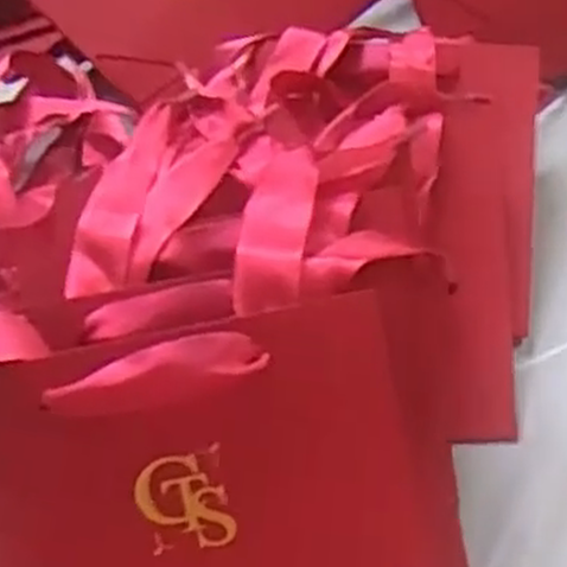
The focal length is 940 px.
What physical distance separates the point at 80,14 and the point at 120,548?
1.160ft

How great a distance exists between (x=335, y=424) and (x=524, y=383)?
11.3 cm

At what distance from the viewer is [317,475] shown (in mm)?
285

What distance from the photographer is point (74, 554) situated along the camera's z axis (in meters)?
0.28

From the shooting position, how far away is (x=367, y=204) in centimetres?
33.9

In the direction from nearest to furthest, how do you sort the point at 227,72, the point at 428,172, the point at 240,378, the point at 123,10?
the point at 240,378 < the point at 428,172 < the point at 227,72 < the point at 123,10

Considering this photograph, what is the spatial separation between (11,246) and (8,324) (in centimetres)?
16.3

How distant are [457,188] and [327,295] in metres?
0.12

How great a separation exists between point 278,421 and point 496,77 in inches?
8.73

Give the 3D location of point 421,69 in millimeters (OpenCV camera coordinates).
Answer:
(61, -93, 417)

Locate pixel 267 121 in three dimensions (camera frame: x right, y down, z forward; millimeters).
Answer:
(-6, -63, 383)

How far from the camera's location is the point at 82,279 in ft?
1.09

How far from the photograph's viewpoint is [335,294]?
291 mm

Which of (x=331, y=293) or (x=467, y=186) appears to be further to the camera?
(x=467, y=186)

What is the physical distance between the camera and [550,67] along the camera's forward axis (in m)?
0.50

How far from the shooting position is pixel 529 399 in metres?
0.36

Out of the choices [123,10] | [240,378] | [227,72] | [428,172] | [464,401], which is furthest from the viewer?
[123,10]

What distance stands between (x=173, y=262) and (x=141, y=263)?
11 millimetres

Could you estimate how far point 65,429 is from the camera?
0.28 meters

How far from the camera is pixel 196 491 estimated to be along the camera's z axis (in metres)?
0.28

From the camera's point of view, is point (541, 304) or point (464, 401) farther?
point (541, 304)

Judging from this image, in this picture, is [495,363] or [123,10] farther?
[123,10]

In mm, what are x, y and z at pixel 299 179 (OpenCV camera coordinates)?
(6, -34, 322)
